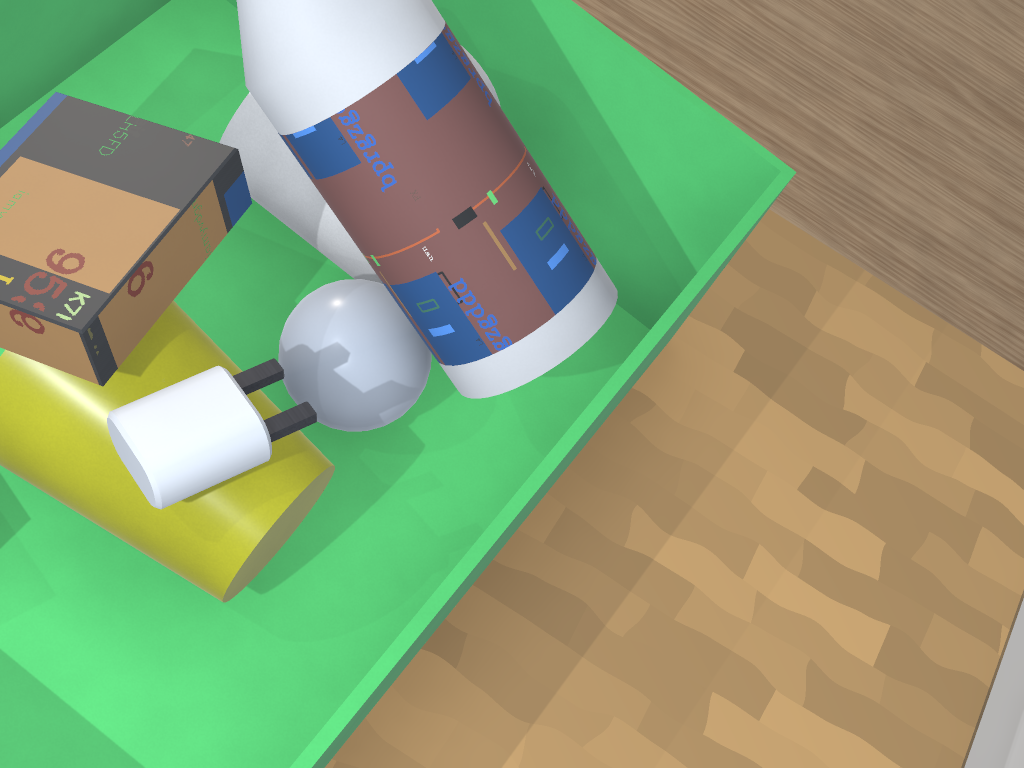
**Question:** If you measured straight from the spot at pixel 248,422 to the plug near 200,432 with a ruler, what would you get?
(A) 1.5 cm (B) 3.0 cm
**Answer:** (A)

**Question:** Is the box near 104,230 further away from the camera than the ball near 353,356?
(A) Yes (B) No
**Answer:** (B)

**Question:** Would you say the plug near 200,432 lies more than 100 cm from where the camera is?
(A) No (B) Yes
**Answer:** (A)

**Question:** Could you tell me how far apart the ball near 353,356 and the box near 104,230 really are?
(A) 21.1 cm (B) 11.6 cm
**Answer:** (B)

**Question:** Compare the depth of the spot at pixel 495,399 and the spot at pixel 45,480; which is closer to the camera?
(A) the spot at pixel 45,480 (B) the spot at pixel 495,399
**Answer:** (A)

